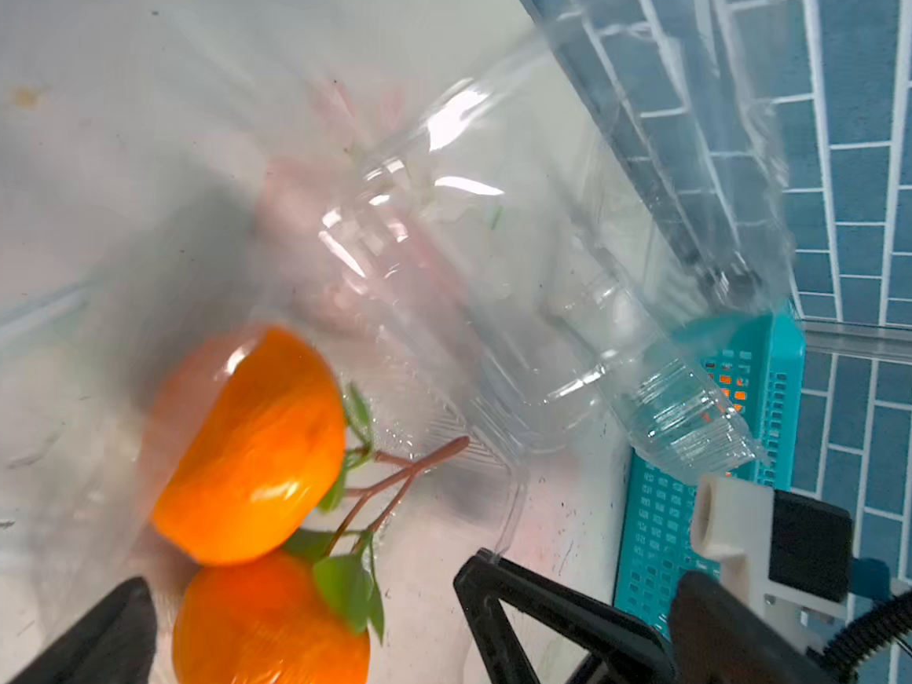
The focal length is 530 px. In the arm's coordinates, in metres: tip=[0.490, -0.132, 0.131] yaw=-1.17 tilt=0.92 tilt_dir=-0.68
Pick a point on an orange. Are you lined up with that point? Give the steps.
Orange: at (270, 659)
Where the gripper would land if lowered vertically: (208, 462)
Error right in the picture ≈ 0.011 m
Error up in the picture ≈ -0.056 m
Picture right, in the arm's axes = (cos(yaw), sin(yaw)) = (cos(-1.17), sin(-1.17)) = (0.390, -0.921)
Picture up, in the arm's axes = (-sin(yaw), cos(yaw)) = (0.921, 0.390)
Move = error right · picture right + error up · picture up = 0.011 · (0.390, -0.921) + (-0.056) · (0.921, 0.390) = (-0.047, -0.032) m
Goal = tip + move = (0.490, -0.132) + (-0.047, -0.032) = (0.443, -0.164) m
Length of the move = √((-0.047)² + (-0.032)²) = 0.057 m
Lined up (within 0.02 m)? 0.057 ≥ 0.02, so no
